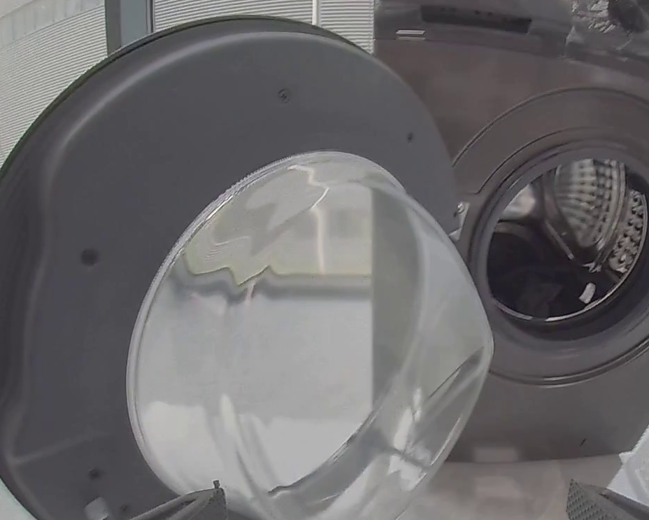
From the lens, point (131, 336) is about 18 centimetres away.
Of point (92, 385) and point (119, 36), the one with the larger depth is point (119, 36).
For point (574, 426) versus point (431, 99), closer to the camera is point (431, 99).
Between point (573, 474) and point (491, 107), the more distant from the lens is point (573, 474).
